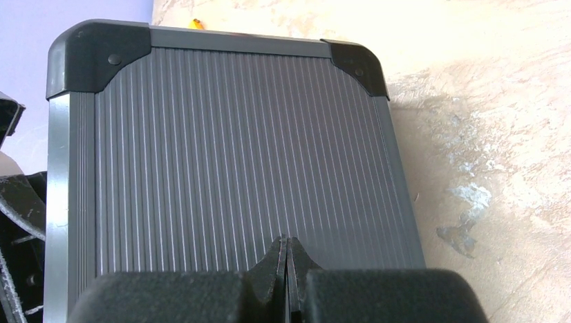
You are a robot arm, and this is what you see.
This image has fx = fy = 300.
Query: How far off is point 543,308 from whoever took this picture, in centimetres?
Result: That's 20.2 centimetres.
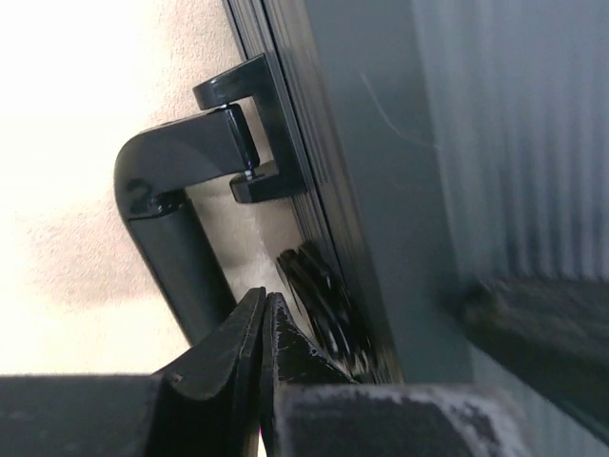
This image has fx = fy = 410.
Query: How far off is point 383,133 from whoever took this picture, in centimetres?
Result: That's 6.6 centimetres.
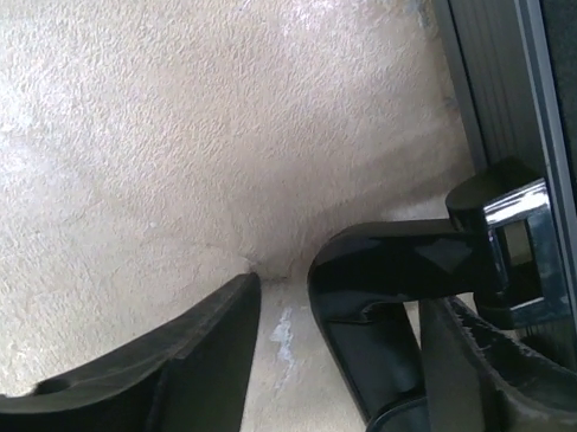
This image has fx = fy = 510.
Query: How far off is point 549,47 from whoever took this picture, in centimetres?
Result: That's 8.6 centimetres.
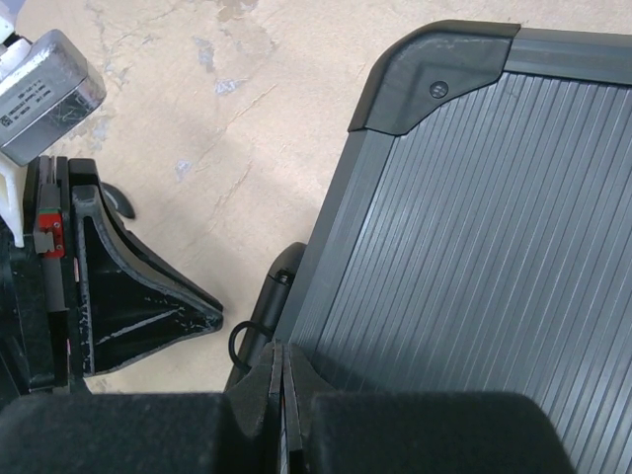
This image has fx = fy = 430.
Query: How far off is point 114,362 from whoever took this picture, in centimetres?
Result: That's 21.8 centimetres.
